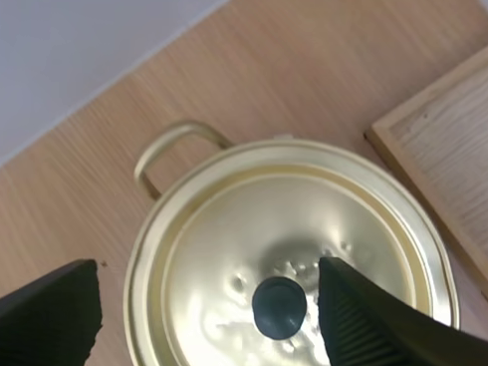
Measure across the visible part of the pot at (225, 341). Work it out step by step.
Actual size: about 16.7 cm
Edges: (127, 269), (450, 269)
Size in the image = 450 - 127 = 323 px
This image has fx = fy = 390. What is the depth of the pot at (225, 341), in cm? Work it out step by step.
Depth = focal length * actual size / size in the image = 390 * 16.7 / 323 = 20.2 cm
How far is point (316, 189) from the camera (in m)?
0.211
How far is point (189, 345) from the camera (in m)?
0.208
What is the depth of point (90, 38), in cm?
25.3
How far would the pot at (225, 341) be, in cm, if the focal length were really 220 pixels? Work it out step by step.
Depth = focal length * actual size / size in the image = 220 * 16.7 / 323 = 11.4 cm
